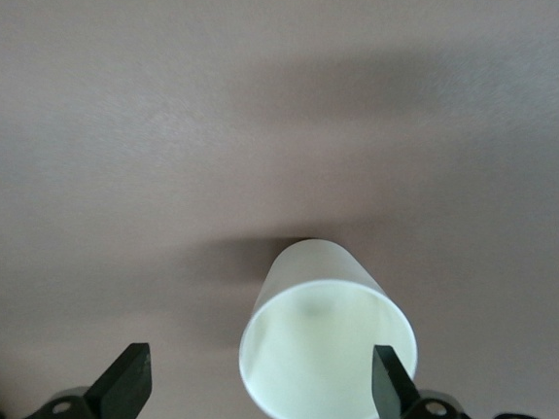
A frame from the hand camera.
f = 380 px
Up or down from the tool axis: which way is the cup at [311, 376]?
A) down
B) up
A
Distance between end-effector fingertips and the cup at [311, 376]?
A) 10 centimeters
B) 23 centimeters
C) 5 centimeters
C
